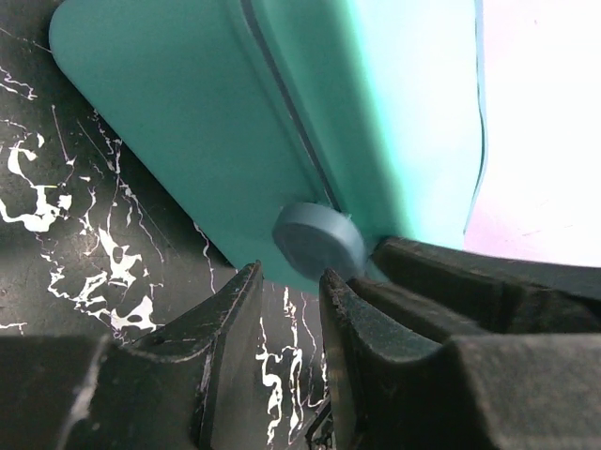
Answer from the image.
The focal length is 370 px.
Which is closest to the camera between the point at <316, 132> and the point at <80, 404>?
the point at <80, 404>
i need the depth for the point at <285, 153>
[centimeters]
13.7 centimeters
Work out how far the point at <373, 171> is from the camera's viewpoint. [centimeters]
12.6 centimeters
